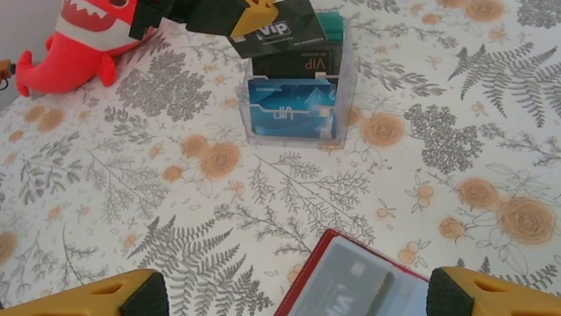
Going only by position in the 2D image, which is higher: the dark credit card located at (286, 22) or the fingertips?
the dark credit card located at (286, 22)
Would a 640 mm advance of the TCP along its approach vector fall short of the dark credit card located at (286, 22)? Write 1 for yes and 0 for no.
0
